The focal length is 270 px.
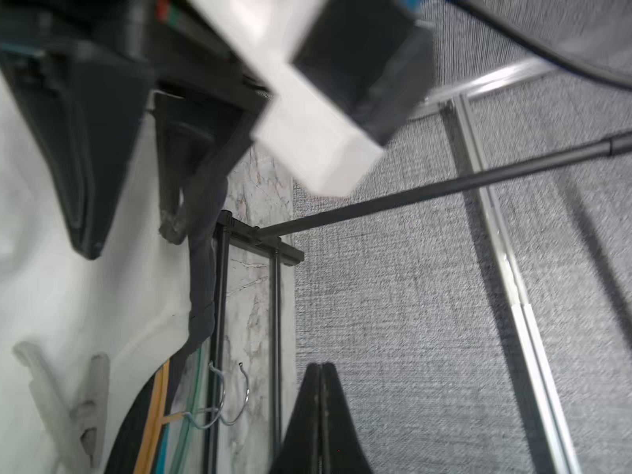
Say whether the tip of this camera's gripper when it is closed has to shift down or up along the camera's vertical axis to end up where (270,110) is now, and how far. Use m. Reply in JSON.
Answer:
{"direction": "up", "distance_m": 0.076}

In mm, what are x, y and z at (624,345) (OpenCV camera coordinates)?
(510, 167, 430)

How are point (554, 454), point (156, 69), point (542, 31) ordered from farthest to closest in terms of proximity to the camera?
point (542, 31)
point (554, 454)
point (156, 69)

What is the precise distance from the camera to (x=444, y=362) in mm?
537

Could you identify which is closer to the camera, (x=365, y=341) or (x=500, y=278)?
(x=500, y=278)

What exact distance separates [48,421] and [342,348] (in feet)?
1.77

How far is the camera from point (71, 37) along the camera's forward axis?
2.84 inches

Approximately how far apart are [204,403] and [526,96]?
87.7 cm

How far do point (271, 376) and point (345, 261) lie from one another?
30.6cm

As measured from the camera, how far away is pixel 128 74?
7.9cm

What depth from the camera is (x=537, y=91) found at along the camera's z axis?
0.60m

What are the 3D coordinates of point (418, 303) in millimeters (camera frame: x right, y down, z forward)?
(233, 139, 595)

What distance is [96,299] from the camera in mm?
181

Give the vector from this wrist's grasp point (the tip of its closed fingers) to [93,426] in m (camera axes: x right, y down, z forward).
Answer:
(-0.143, 0.063, 0.076)

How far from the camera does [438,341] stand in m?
0.55

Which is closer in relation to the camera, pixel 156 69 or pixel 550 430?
pixel 156 69

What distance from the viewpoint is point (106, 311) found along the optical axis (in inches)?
7.31

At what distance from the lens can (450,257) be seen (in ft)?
1.95

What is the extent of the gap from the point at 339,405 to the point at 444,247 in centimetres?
60.9

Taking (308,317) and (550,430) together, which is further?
(308,317)

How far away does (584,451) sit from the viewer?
41.7cm

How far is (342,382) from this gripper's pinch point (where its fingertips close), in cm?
56.8

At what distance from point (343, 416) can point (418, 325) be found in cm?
57.2

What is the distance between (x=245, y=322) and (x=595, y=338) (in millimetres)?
615

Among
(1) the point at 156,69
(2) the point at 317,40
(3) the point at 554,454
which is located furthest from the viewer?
(3) the point at 554,454

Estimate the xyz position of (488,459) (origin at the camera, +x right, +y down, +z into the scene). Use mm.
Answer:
(302, 361, 463)

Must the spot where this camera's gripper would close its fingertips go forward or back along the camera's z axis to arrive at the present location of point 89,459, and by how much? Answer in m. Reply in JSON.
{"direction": "forward", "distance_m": 0.069}
